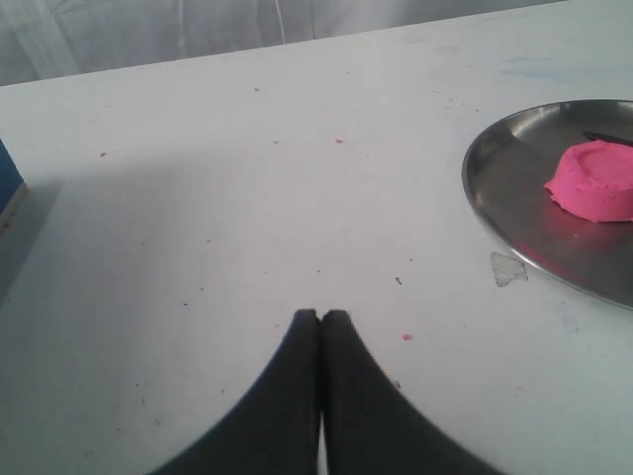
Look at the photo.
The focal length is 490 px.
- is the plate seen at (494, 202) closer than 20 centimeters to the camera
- No.
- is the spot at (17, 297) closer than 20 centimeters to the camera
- No.
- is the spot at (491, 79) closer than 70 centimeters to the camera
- Yes.
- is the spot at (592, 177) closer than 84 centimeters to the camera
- Yes.
